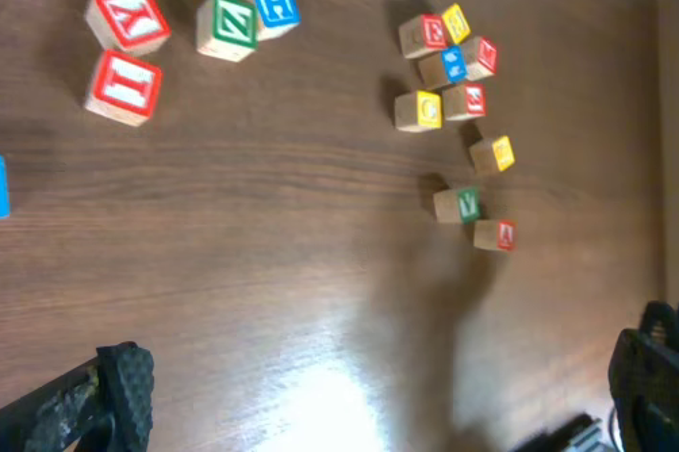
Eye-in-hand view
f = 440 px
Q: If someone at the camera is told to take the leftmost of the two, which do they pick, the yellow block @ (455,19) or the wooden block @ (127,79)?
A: The wooden block
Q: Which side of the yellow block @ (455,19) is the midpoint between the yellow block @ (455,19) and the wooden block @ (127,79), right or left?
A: Left
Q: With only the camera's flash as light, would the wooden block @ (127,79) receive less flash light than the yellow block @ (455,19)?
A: No
